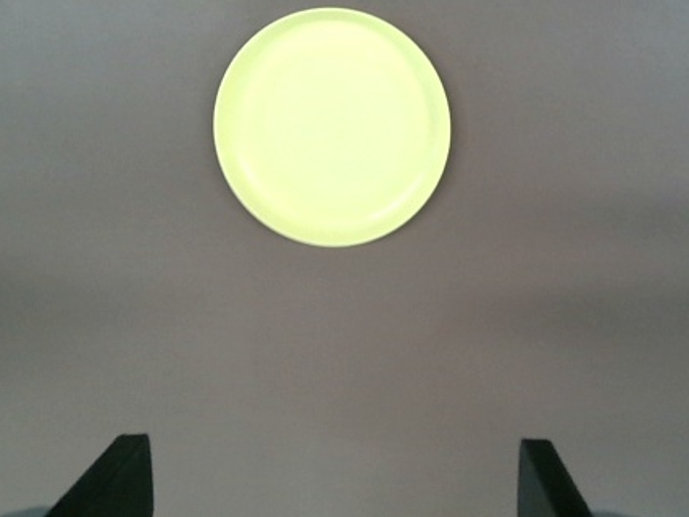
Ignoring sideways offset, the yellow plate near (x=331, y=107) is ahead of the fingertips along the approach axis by 33.8cm.
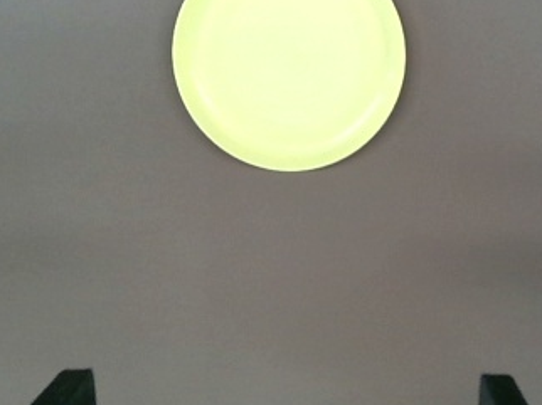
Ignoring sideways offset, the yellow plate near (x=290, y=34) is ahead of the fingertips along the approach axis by 37.1cm.
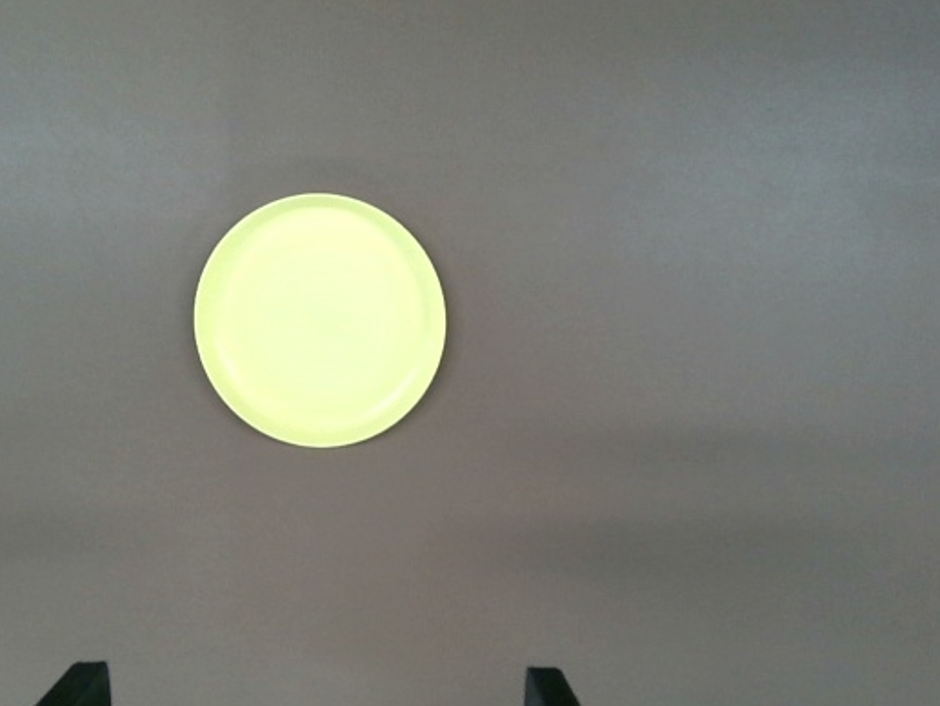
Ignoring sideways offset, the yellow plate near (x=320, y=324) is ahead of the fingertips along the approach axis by 37.3cm.
